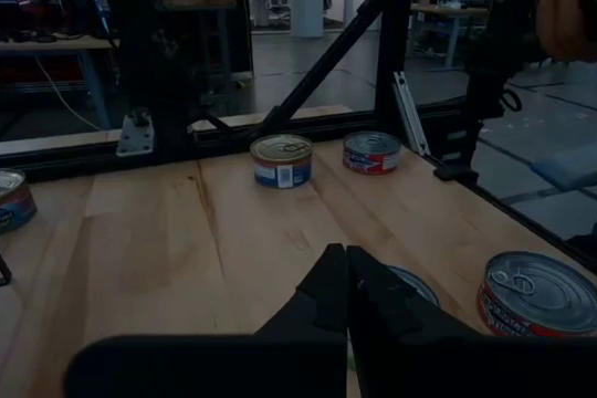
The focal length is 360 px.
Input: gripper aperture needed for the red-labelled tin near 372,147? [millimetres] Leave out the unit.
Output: 78
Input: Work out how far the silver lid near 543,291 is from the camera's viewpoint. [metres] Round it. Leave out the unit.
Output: 0.28
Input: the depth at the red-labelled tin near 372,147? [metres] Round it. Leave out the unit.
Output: 0.52
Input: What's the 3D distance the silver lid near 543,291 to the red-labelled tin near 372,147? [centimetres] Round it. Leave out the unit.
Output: 30
